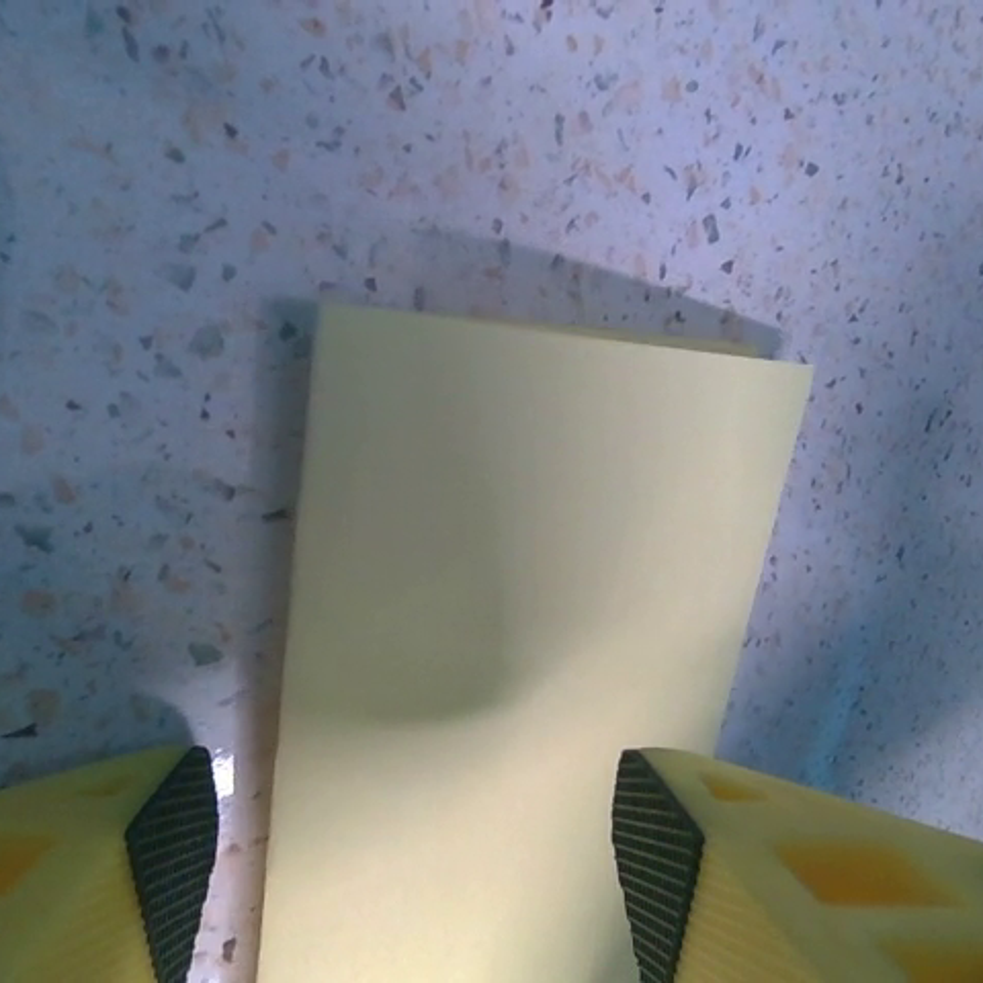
I'm trying to aim at the paper at column 537, row 506 — tell me the sideways and up/down shift. Reply in plain English. 1.7 centimetres right and 2.0 centimetres up, then it's aligned.
